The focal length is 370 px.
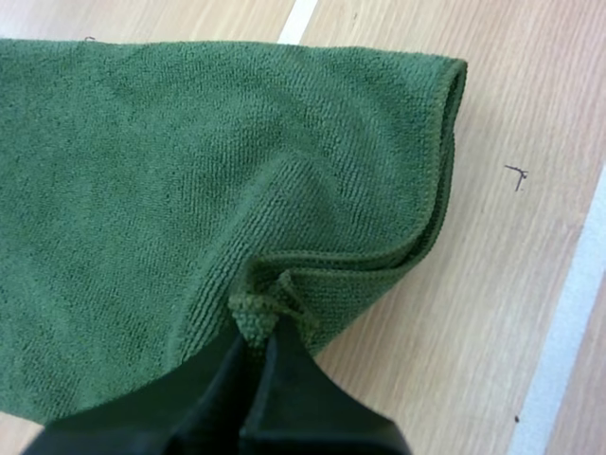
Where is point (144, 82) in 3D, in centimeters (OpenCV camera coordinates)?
(-8.5, -7.7, 19.0)

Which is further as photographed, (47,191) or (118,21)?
(118,21)

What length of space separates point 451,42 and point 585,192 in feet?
0.303

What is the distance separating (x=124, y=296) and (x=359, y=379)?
4.56 inches

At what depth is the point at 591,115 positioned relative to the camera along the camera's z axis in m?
0.157

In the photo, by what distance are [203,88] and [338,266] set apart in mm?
114

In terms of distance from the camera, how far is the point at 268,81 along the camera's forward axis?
16.4 cm

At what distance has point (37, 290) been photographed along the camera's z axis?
18.6 cm

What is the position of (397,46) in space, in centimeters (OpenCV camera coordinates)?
(4.5, -9.2, 18.3)

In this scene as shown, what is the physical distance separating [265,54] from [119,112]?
8.8cm

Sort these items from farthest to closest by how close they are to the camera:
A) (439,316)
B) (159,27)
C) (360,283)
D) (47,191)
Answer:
(159,27)
(47,191)
(439,316)
(360,283)

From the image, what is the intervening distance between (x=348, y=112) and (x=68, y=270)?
6.25 inches

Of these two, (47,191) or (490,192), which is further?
(47,191)

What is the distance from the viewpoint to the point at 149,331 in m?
0.166

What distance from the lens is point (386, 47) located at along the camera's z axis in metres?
0.184

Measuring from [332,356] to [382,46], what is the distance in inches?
6.03

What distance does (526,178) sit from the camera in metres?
0.159

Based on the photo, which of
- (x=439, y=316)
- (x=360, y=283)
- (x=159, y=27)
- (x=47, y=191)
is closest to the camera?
(x=360, y=283)

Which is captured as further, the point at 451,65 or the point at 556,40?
the point at 556,40

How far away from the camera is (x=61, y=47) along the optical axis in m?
0.206

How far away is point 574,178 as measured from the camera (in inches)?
6.10

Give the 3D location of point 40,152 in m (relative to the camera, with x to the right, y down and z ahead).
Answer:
(-0.149, -0.044, 0.202)

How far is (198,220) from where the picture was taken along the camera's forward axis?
169 millimetres
